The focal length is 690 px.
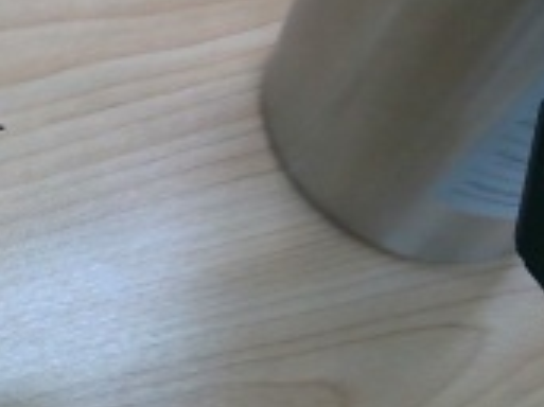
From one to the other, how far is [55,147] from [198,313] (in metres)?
0.054

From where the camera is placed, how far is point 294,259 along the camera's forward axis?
170mm

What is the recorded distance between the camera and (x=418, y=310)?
6.79 inches

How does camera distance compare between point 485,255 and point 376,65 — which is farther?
point 485,255

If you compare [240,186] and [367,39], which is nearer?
[367,39]

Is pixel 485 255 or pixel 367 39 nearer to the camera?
pixel 367 39

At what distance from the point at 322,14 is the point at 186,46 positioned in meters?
0.057

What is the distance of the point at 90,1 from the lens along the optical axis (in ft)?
0.632

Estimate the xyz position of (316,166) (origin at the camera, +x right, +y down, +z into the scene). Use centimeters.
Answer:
(1.0, -0.9, 16.7)

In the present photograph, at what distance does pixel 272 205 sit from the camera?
0.176m

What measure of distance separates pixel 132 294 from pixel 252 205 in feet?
0.126

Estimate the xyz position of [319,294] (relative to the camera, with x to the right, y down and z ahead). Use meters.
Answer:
(0.011, 0.021, 0.168)

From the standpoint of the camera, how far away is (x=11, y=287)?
0.487ft

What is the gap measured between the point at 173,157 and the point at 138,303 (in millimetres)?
40

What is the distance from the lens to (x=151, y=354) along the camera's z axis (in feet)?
0.493

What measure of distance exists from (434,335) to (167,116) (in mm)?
86

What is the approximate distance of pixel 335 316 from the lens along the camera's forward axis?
166 millimetres

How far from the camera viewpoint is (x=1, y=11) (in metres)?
0.183

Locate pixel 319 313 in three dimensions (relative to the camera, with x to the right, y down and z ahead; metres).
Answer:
(0.011, 0.025, 0.165)

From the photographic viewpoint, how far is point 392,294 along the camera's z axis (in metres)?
0.173
